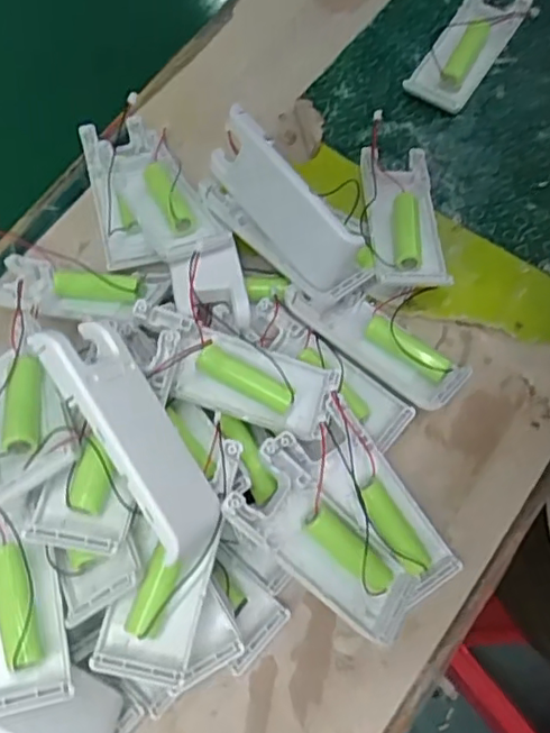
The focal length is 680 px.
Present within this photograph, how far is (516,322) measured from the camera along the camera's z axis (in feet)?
1.261

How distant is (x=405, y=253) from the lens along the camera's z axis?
398 millimetres

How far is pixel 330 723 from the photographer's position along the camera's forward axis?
0.310m

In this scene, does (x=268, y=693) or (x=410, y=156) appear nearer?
(x=268, y=693)

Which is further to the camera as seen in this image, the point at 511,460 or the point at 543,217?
the point at 543,217

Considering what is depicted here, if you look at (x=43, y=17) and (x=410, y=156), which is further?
(x=43, y=17)

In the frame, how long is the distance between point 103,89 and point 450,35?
792 mm

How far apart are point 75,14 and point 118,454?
847 mm

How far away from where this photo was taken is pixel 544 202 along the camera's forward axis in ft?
1.373

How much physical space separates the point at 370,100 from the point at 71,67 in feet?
2.379

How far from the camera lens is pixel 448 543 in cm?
33.8

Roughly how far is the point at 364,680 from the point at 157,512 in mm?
140

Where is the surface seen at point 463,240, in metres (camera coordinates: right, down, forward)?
(0.112, -0.075, 0.411)

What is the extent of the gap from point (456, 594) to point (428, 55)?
1.124 ft

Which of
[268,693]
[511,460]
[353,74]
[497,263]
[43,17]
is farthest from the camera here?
[43,17]

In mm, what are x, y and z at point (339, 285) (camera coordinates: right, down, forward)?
(35, -44, 375)

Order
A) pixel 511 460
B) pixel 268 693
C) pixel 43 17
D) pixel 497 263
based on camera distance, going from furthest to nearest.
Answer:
1. pixel 43 17
2. pixel 497 263
3. pixel 511 460
4. pixel 268 693

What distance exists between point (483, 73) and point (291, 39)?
0.130 metres

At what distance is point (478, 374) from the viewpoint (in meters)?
0.376

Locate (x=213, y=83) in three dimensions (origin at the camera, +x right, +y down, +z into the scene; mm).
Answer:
(-40, -184, 460)

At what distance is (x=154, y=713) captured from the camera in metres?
0.307

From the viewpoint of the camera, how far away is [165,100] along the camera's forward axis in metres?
0.463

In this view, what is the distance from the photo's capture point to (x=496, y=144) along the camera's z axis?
437mm
